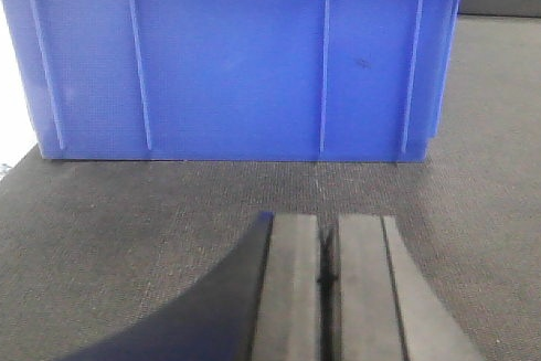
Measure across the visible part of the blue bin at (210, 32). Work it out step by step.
Actual span: about 31.3 cm
Opposite edges: (10, 31), (453, 34)
Span in the image = sqrt((453 - 10)^2 + (34 - 31)^2) = 443 px
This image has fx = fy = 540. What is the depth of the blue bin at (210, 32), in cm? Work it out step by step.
Distance from the camera = focal length * actual span / span in the image = 540 * 31.3 / 443 = 38.2 cm
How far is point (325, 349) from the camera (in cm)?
7.8
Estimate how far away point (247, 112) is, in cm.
42.1
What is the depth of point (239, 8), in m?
0.382
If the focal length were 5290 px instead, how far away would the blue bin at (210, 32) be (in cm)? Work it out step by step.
Distance from the camera = focal length * actual span / span in the image = 5290 * 31.3 / 443 = 373.8 cm
